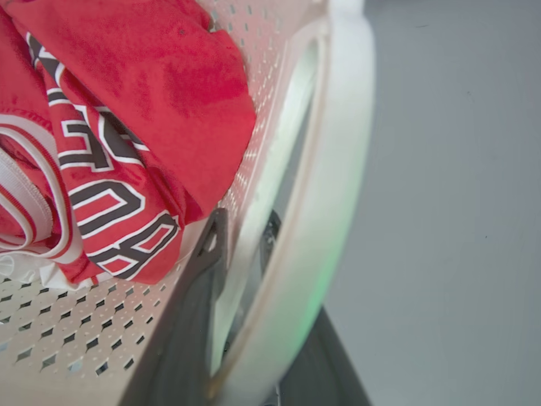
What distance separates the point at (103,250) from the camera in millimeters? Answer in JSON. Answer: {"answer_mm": 136}
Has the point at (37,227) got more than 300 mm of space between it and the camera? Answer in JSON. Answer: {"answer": false}
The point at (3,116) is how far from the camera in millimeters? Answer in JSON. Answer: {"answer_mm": 133}
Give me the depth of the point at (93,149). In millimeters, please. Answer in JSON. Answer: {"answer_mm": 133}
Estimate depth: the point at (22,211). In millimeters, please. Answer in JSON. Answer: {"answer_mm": 142}
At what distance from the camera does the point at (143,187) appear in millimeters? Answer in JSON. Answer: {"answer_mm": 137}
